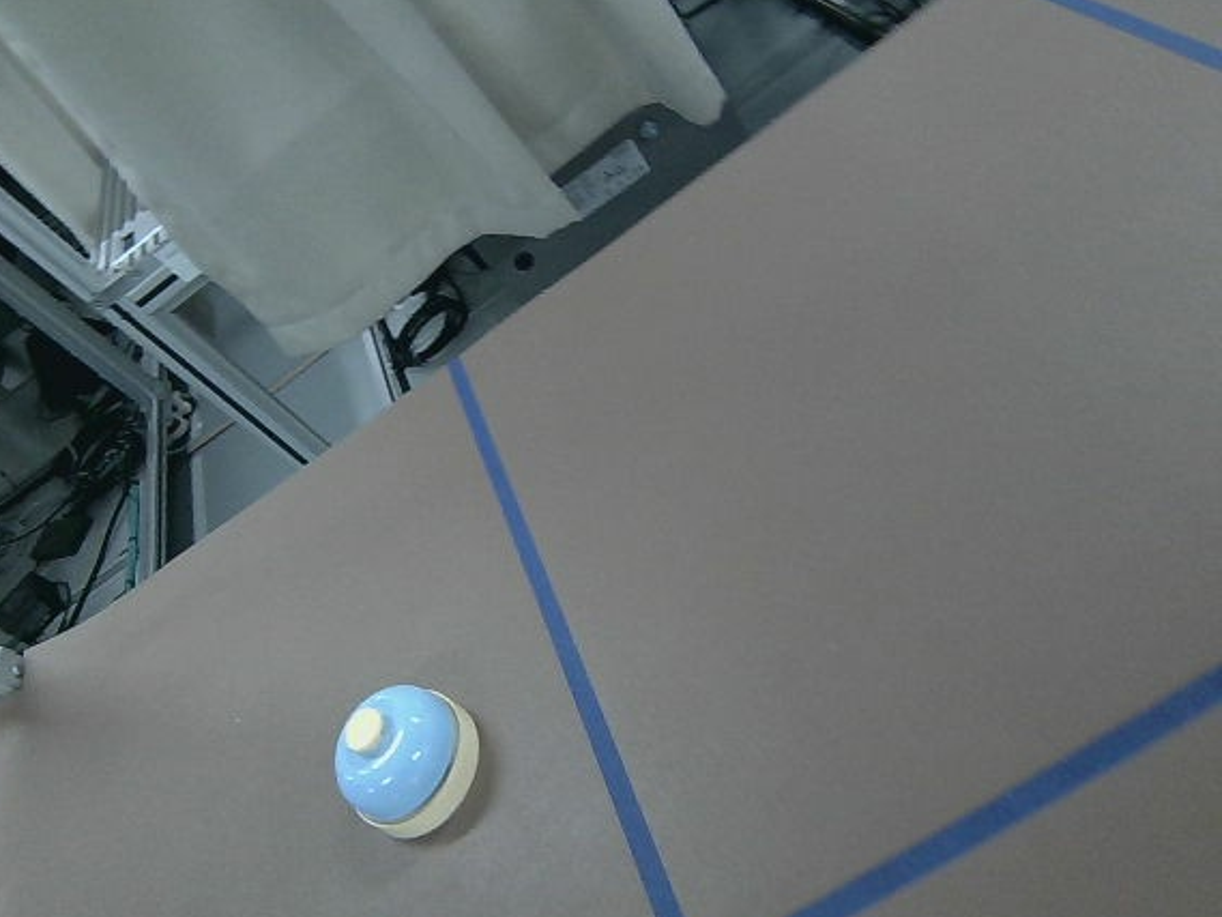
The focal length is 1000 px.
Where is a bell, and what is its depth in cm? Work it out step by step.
Location: (406, 759)
Endpoints: (367, 824), (443, 697)
Size in pixels = √((443 − 367)² + (824 − 697)²) = 148 px
Real size ≈ 6.3 cm
Distance = focal length × real size ÷ size in pixels = 1000 × 6.3 ÷ 148 = 42.6 cm
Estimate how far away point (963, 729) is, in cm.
35.0
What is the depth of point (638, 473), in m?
0.51
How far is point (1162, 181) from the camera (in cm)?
43.7
